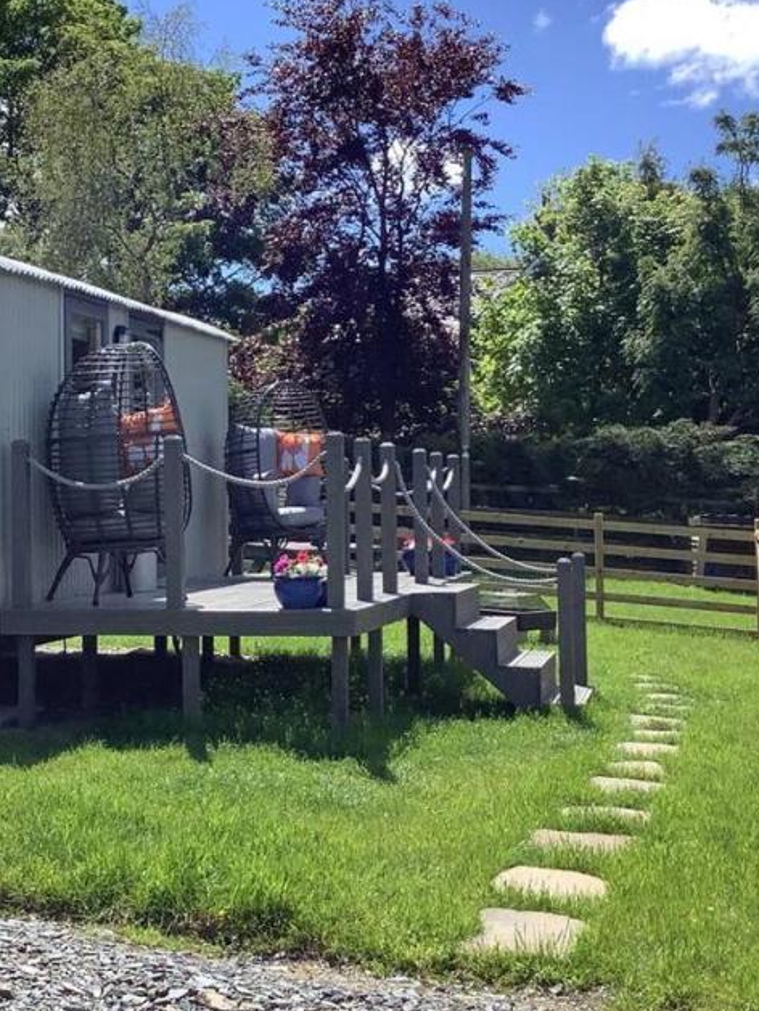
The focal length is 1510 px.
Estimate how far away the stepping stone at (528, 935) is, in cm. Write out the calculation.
Edges: (480, 927), (582, 935)
Real size: about 29.9 cm
Size in pixels = sqrt((582 - 480)^2 + (935 - 927)^2) = 102 px
Depth = focal length * real size / size in pixels = 1510 * 29.9 / 102 = 442.6 cm
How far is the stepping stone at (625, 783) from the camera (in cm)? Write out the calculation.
Edges: (590, 782), (661, 788)
Real size: about 31.3 cm
Size in pixels = sqrt((661 - 590)^2 + (788 - 782)^2) = 71 px
Depth = focal length * real size / size in pixels = 1510 * 31.3 / 71 = 665.7 cm
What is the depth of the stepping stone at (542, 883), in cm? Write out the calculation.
Edges: (493, 879), (607, 892)
Real size: about 38.0 cm
Size in pixels = sqrt((607 - 493)^2 + (892 - 879)^2) = 115 px
Depth = focal length * real size / size in pixels = 1510 * 38.0 / 115 = 499.0 cm
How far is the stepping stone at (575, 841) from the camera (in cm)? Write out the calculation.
Edges: (530, 838), (627, 845)
Real size: about 36.1 cm
Size in pixels = sqrt((627 - 530)^2 + (845 - 838)^2) = 97 px
Depth = focal length * real size / size in pixels = 1510 * 36.1 / 97 = 562.0 cm
